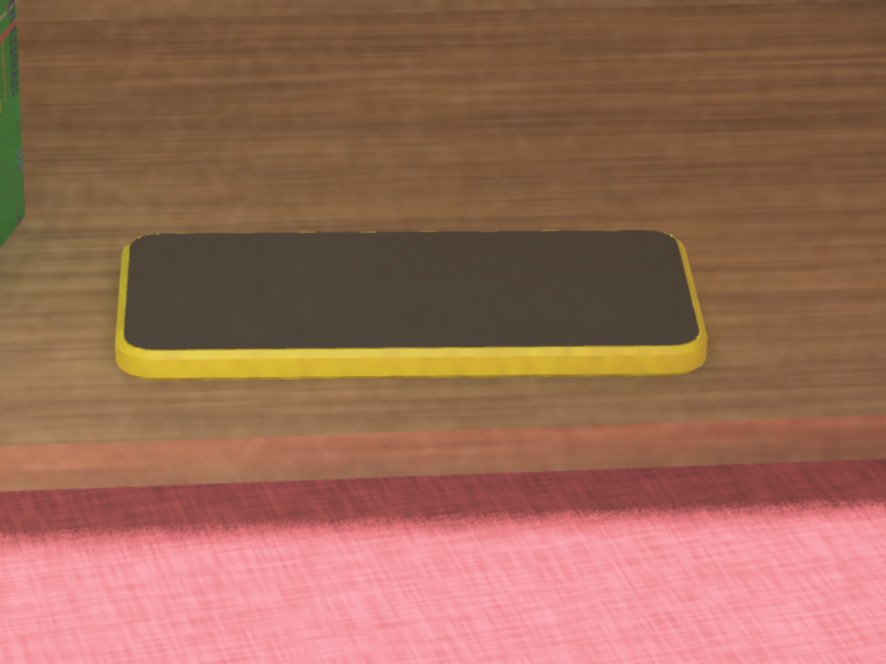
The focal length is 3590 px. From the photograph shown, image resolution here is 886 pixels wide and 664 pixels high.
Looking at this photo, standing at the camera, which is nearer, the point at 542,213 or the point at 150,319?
the point at 150,319

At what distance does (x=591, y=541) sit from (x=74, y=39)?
1.008 feet

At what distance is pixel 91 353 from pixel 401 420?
8.3 cm

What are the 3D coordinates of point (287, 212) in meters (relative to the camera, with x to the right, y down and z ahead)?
(-0.041, -0.032, 0.956)

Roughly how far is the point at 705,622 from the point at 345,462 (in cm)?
10.3

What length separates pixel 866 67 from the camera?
105.2 centimetres

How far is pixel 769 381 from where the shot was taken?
2.861ft

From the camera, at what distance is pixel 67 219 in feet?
3.12

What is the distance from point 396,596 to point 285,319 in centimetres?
10.4

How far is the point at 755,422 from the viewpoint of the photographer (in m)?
0.85

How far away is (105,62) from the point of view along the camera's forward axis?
3.433 ft

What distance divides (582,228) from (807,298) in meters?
0.07

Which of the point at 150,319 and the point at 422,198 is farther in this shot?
the point at 422,198

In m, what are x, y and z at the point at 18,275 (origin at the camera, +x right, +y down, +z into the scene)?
(-0.108, -0.014, 0.919)

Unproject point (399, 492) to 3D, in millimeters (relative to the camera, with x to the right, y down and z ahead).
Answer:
(-10, 38, 845)

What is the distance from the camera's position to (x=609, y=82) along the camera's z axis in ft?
3.41

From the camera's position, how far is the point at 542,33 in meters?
1.07

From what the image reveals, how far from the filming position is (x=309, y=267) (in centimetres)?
90.6

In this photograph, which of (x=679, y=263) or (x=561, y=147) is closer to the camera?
(x=679, y=263)

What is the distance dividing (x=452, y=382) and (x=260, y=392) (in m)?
0.05

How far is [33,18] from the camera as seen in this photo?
3.522ft
